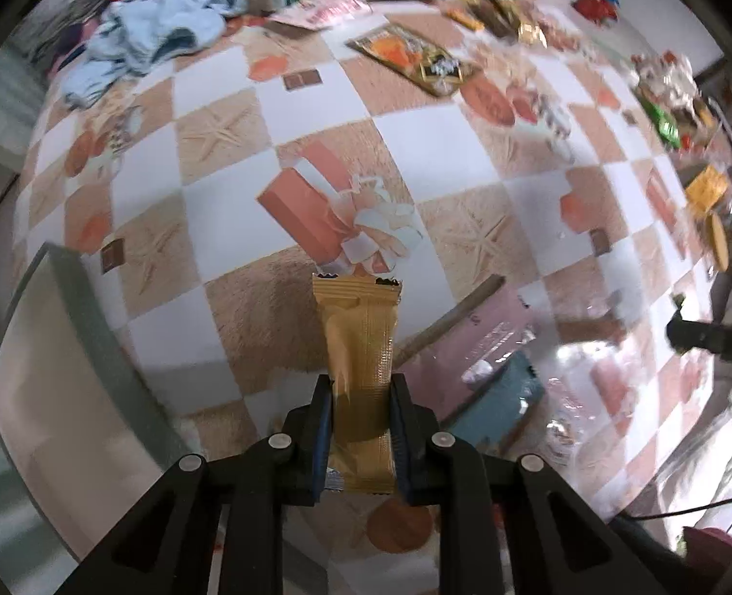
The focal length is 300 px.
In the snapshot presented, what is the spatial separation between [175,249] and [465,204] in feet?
0.58

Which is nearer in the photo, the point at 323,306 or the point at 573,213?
the point at 323,306

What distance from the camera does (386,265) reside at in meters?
0.16

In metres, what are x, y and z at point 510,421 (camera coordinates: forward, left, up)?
(0.153, -0.088, -0.074)

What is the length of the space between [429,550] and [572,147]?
32.8cm

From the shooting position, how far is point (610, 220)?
0.586 ft

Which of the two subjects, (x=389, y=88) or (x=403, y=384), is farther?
(x=389, y=88)

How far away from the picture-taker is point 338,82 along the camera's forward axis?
168mm

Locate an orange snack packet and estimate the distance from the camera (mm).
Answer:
(411, 61), 172 mm

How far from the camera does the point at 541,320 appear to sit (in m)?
0.17

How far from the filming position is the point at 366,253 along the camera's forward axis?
6.26 inches

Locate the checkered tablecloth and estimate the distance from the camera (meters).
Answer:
[414,142], 0.167 meters

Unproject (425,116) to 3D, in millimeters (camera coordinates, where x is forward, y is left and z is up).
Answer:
(170, -40, 121)

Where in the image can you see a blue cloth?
[158, 31]

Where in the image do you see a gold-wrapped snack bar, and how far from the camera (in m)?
(362, 336), 0.109 m

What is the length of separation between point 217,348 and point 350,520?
130 mm

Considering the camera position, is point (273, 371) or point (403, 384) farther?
point (273, 371)

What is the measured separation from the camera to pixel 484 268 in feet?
0.54

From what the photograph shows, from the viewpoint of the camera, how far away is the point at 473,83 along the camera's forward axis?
17.7cm

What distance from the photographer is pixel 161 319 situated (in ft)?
0.48

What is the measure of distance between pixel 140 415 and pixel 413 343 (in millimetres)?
176
